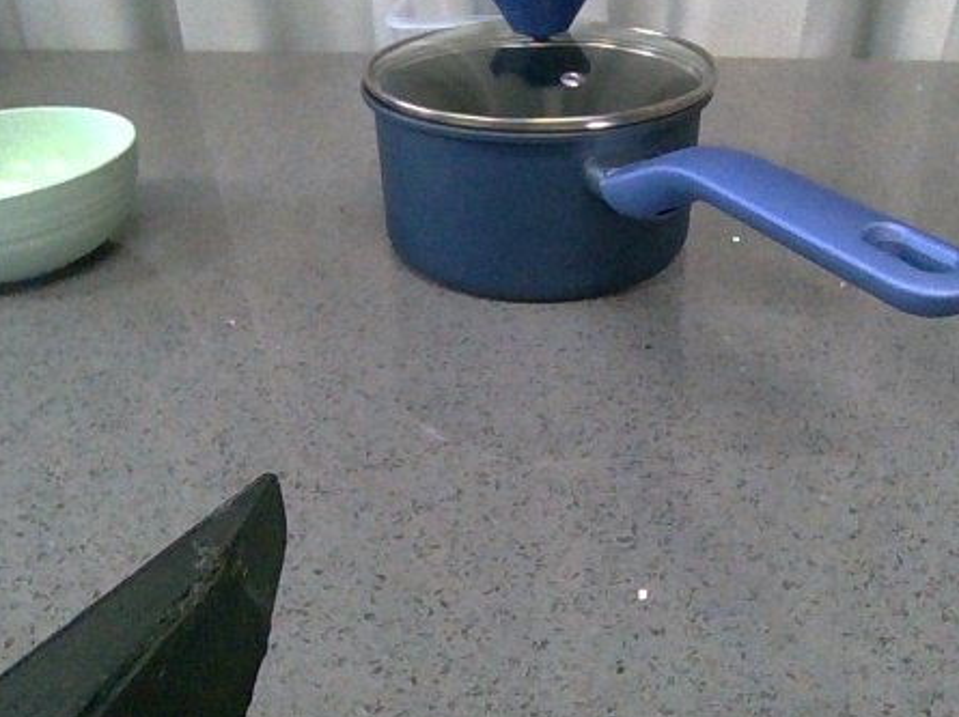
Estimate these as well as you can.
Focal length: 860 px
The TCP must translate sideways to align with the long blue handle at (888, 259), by 3 inches to the right.
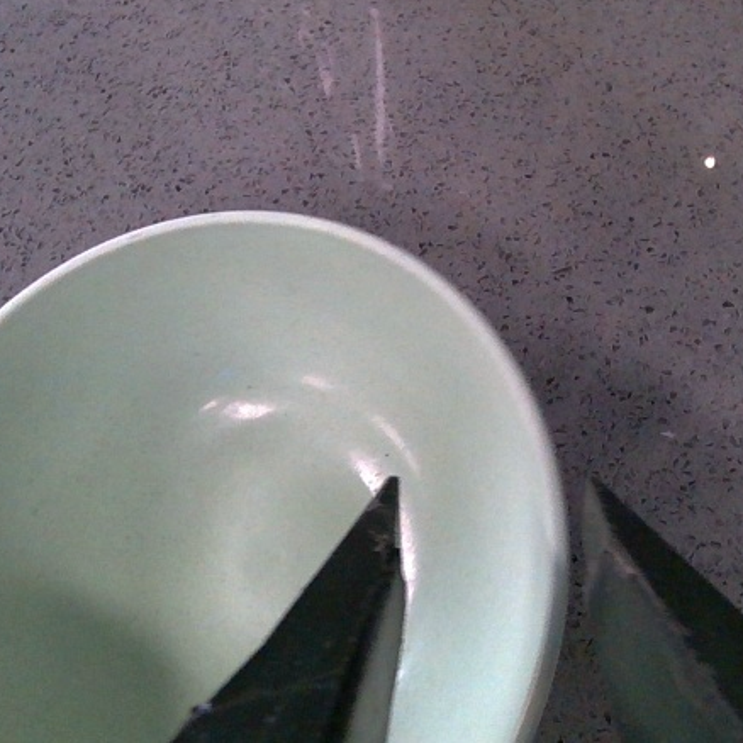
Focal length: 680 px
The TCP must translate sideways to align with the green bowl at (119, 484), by 3 inches to the left.
